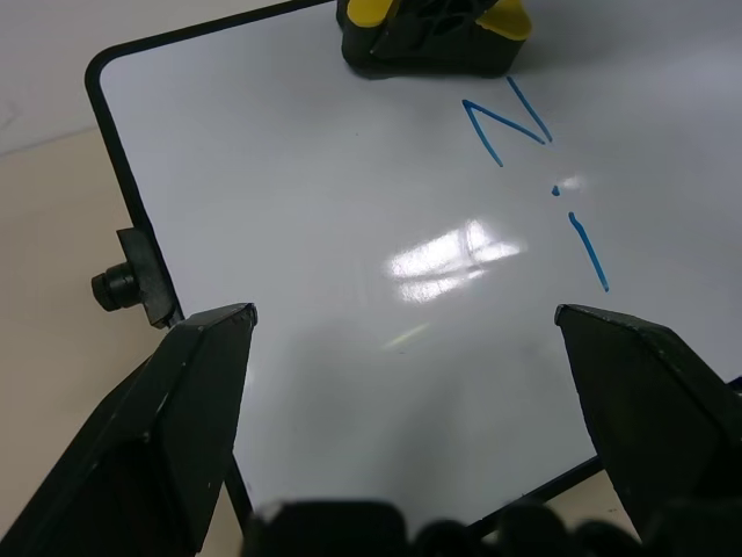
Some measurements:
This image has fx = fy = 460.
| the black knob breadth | 14 mm |
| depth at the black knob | 142 mm |
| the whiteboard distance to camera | 157 mm |
